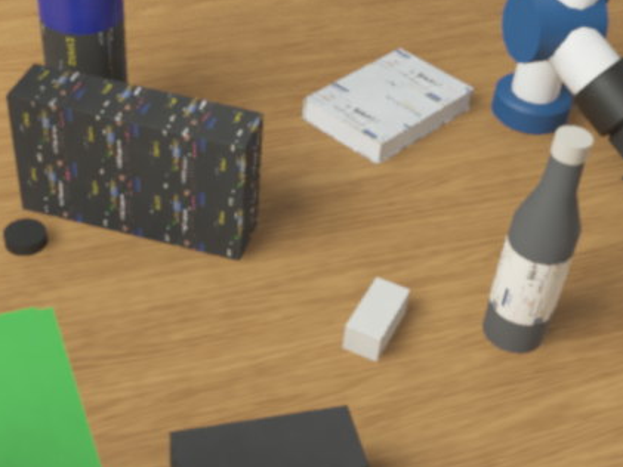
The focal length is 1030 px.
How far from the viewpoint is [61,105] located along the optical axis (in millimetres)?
969

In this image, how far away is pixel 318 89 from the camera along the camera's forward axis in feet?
4.210

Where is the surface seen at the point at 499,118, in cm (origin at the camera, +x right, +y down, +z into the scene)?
(22.7, -13.8, 125.4)

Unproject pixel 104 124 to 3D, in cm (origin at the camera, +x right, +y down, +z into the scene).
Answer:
(-19.5, -10.2, 96.8)

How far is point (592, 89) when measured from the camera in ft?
3.311

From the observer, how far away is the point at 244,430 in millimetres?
787

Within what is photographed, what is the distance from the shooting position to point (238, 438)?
781 millimetres

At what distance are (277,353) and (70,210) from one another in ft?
0.903

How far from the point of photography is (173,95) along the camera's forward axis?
0.996 metres

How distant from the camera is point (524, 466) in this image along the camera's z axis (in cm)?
87.6

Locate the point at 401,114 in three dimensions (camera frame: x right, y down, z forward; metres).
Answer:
(0.105, -0.138, 1.206)

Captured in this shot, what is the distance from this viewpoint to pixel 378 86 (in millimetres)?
1246

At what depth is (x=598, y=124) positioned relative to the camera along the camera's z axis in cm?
102.2
